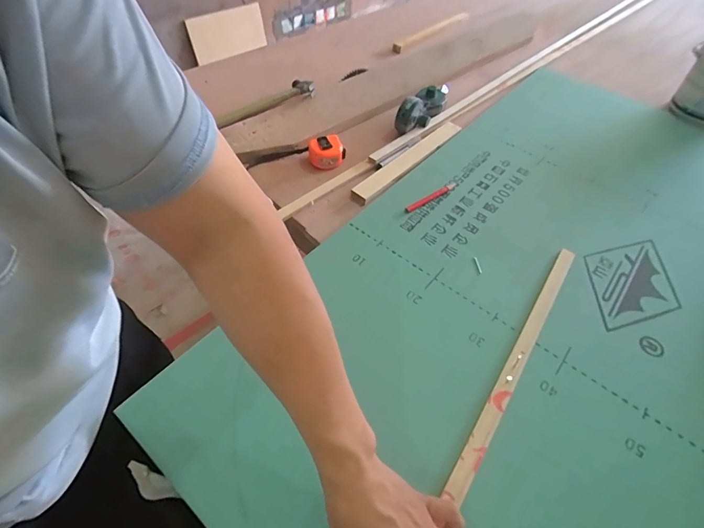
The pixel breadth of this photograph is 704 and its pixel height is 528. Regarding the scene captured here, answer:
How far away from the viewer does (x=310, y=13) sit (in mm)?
2026

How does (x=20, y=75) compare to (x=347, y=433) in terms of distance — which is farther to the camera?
(x=347, y=433)

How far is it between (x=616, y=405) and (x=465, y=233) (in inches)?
12.30

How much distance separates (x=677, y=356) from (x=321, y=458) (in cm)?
50.7

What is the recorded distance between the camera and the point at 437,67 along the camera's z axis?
106.5cm

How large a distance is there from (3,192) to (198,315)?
127.4 centimetres

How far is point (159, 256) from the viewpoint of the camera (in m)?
1.478

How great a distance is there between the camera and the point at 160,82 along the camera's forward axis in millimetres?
223

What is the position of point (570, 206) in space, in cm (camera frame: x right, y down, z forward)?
(48.1, -12.7, 86.2)

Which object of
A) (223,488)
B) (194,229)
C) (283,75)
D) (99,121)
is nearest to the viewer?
(99,121)

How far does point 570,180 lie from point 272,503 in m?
0.803

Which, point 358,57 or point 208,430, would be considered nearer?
point 208,430

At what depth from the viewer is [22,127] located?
193 mm

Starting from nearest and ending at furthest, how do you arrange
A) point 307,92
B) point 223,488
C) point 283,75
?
point 223,488 → point 307,92 → point 283,75

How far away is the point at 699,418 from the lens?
1.558ft

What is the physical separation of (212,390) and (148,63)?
13.89 inches

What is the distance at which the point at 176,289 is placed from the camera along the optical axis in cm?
142.5

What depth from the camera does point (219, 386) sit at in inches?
17.95

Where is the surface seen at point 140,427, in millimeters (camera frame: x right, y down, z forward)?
(-234, 181, 433)

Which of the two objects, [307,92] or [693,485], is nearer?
[693,485]

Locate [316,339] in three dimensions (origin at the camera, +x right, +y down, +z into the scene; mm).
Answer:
(-28, 59, 307)

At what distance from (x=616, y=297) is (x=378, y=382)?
38.7cm

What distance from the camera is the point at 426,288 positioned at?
57.3cm
